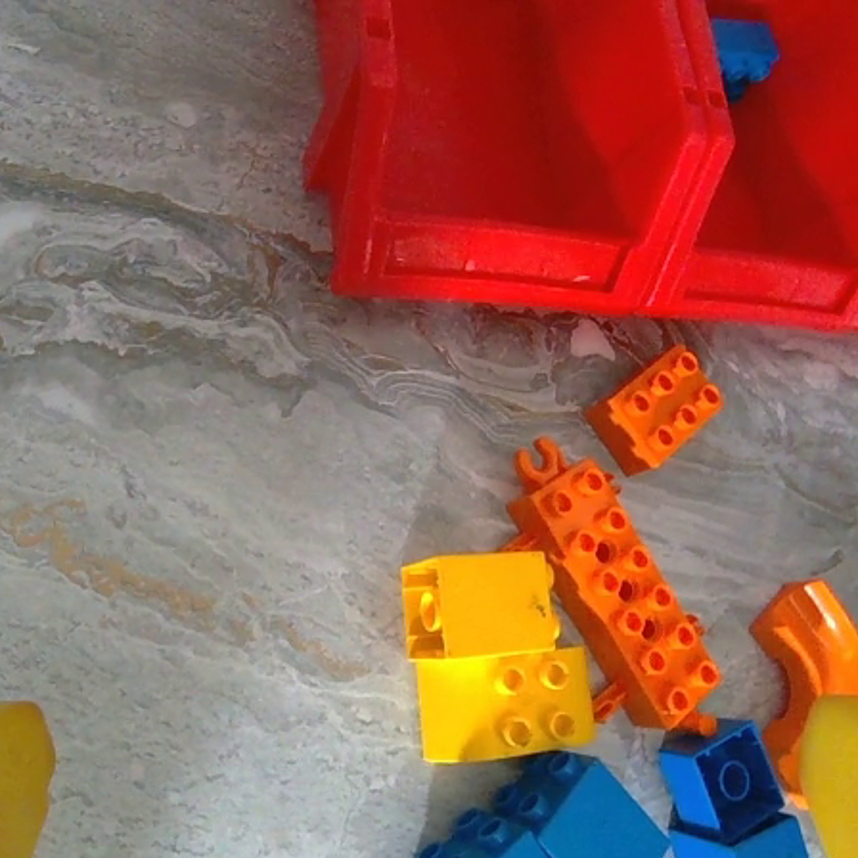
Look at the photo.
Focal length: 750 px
Input: Along the horizontal axis, is the end effector left of the blue brick at (583,814)?
Output: yes
Input: Relative to the gripper's fingertips, which is farther away, the yellow brick at (481,604) or the orange brick at (642,422)?
Output: the orange brick
Input: To get to the yellow brick at (481,604), what vertical direction in the photo does the blue brick at (583,814) need to move in?
Output: up
Input: Does the gripper overshoot the blue brick at (583,814) with its fingertips when it advances 40 mm in its pointing direction?
Output: no
